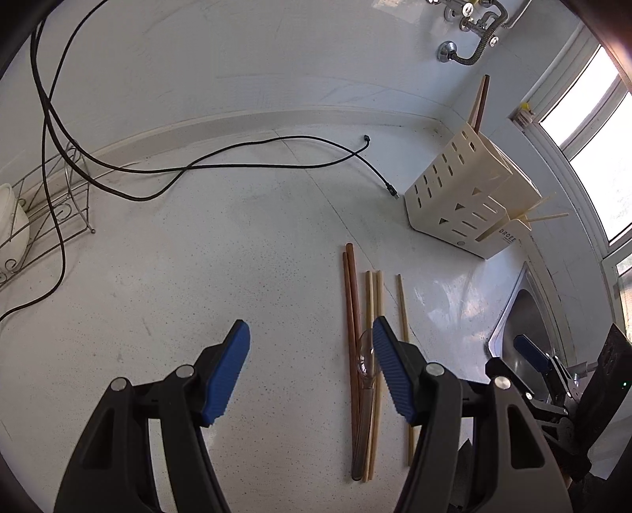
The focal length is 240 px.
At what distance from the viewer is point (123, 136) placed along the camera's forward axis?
0.21m

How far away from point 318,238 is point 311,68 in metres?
0.27

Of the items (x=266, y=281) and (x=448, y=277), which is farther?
(x=448, y=277)

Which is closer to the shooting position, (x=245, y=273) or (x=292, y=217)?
(x=245, y=273)

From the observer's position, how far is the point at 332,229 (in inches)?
11.67

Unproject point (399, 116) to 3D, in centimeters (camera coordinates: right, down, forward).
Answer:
(21.6, -36.6, 48.8)

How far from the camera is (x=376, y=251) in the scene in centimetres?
30.3

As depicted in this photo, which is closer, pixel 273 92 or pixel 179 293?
pixel 179 293

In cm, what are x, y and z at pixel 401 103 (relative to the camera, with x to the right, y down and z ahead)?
(21.2, -38.1, 45.3)

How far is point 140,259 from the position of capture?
0.672 ft

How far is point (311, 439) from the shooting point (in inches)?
7.19

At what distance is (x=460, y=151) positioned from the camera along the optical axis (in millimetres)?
244

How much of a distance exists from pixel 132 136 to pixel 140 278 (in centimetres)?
19.8

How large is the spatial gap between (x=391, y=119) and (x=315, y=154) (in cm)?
28.6

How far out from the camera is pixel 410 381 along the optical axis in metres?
0.07

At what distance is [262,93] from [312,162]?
136 mm

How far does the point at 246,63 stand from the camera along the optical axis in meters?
0.23
